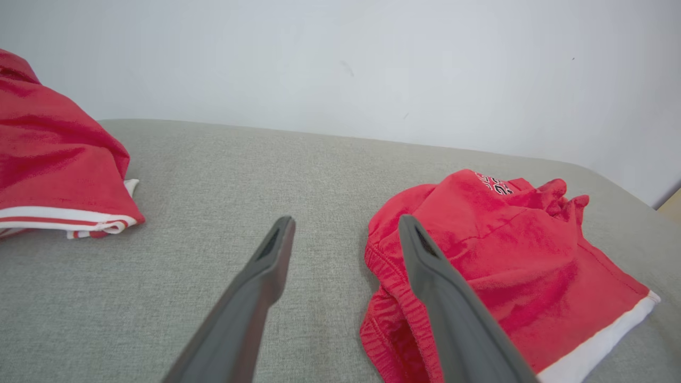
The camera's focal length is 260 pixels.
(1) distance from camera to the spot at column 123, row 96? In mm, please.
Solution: 506 millimetres.
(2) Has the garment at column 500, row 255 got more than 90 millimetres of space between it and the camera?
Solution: Yes.
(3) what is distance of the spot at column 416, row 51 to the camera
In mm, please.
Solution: 544 millimetres.
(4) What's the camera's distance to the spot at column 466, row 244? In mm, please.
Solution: 188 millimetres.
